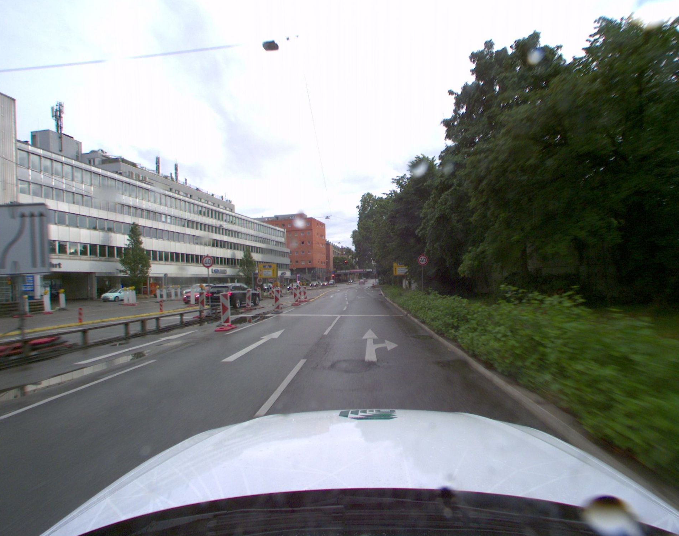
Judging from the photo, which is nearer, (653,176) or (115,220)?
(653,176)

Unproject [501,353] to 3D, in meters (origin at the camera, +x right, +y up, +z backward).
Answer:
(2.42, -1.25, -4.91)

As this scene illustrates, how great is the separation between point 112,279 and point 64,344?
52.3 metres

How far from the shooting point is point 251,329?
40.6ft

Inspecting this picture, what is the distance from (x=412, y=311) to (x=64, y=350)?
36.3ft

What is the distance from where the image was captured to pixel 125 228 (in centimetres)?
5433

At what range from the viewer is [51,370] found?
271 inches

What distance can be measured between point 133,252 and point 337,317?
42.6m

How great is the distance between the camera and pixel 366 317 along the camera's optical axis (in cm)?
1581

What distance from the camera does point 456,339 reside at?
8.18 m

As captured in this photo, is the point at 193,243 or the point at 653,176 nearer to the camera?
the point at 653,176

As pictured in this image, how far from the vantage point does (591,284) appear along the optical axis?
46.3ft

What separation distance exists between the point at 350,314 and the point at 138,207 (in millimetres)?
54203

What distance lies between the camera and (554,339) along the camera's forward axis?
3.81m

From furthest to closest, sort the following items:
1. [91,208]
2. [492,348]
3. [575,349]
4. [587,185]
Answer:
[91,208] > [587,185] > [492,348] > [575,349]

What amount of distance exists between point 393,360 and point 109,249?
55785 millimetres

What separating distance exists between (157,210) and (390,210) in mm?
51040

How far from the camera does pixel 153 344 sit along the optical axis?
31.0ft

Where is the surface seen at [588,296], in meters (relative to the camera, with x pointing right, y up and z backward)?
(10.87, -1.23, -14.16)

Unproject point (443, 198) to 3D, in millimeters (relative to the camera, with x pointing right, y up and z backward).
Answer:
(4253, 2739, -13624)

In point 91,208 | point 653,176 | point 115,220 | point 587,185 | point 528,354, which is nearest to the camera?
point 528,354

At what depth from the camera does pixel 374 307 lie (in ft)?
70.6

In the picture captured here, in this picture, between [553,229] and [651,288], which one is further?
[651,288]
